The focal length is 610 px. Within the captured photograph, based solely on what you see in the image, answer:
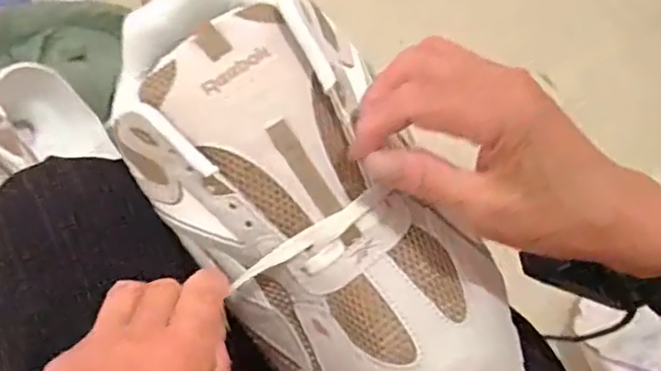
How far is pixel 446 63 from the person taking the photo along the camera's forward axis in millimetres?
286

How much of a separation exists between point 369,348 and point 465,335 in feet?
0.148

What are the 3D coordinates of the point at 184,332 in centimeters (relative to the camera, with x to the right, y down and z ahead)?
(-5.8, 5.9, 23.5)

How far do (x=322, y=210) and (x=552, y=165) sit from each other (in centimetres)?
10.4

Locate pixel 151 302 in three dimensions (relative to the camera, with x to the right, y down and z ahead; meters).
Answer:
(-0.078, 0.051, 0.255)

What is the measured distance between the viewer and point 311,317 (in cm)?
30.8

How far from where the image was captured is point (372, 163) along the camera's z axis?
279mm

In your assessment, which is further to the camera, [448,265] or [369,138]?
[448,265]

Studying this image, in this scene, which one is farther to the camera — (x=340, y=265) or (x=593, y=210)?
(x=340, y=265)

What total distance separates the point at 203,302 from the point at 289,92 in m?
0.111

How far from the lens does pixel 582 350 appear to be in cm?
73.0

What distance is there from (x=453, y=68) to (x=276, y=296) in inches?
5.59

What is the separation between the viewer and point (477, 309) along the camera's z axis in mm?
297

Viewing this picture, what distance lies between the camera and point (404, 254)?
30.0 cm

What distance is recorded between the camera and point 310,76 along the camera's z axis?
1.009 ft

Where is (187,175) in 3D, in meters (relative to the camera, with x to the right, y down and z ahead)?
(-0.070, -0.005, 0.294)

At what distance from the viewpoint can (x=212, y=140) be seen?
0.290 meters

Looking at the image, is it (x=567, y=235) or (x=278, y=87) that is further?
(x=278, y=87)

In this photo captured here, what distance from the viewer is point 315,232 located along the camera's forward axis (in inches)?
11.74

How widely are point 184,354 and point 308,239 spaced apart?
91mm

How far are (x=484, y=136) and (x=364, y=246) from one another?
0.080 meters
